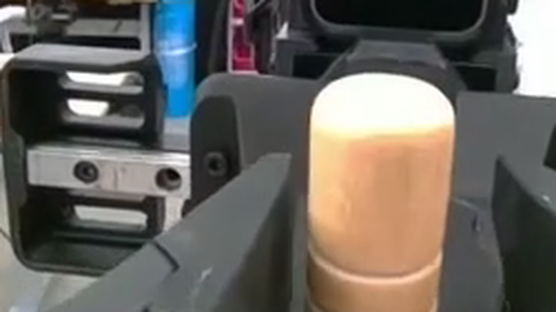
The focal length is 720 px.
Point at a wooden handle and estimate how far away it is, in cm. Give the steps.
Pixel: (384, 116)
Endpoints: (310, 265), (440, 270)
Size in pixels = sqrt((440 - 310)**2 + (270 - 265)**2) = 130 px
Real size ~ 1.5 cm
Distance = focal length * real size / size in pixels = 720 * 1.5 / 130 = 8.3 cm
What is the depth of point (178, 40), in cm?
414.6
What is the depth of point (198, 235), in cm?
7.7
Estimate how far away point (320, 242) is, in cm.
8.3
